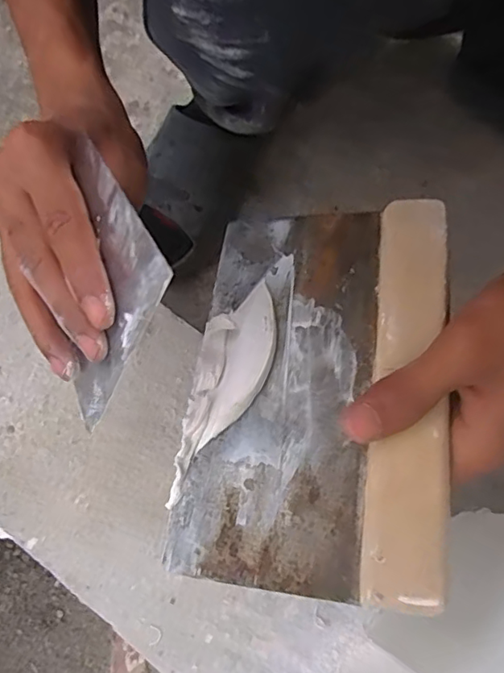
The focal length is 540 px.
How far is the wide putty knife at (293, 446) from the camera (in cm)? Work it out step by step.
Opposite edges: (306, 215), (306, 597)
Physical size across the line of sight ≈ 17.9 cm
Size in pixels = 597 - 215 = 382 px
Depth = focal length · physical size / size in pixels = 540 · 17.9 / 382 = 25.3 cm
